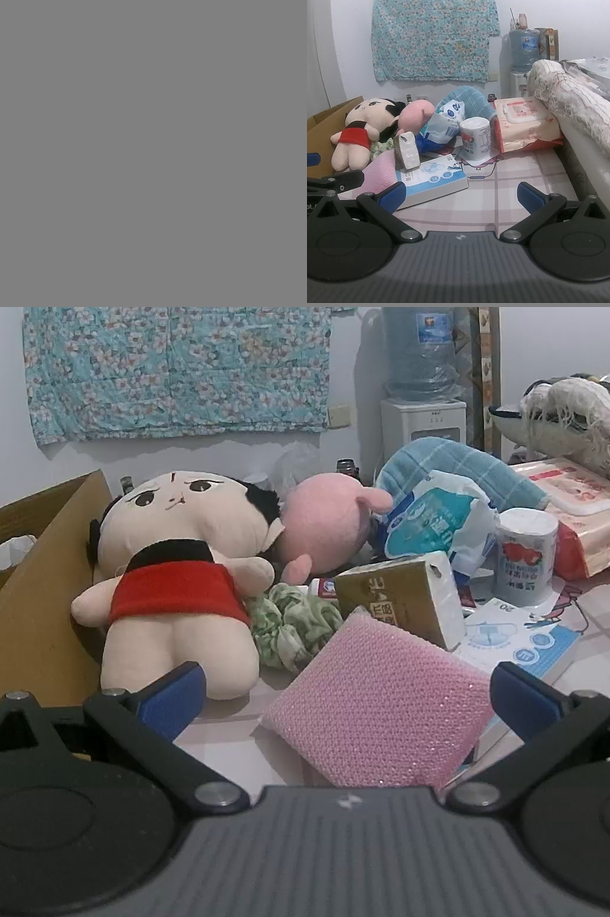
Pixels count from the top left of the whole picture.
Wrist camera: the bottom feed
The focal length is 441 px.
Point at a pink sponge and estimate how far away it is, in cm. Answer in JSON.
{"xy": [380, 715], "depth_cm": 19.6}
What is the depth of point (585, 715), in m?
0.077
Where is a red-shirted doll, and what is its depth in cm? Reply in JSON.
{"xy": [180, 574], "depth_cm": 26.2}
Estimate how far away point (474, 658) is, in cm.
24.7
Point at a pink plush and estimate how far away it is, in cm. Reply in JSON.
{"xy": [330, 521], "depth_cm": 34.8}
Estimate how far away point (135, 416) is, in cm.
144.3
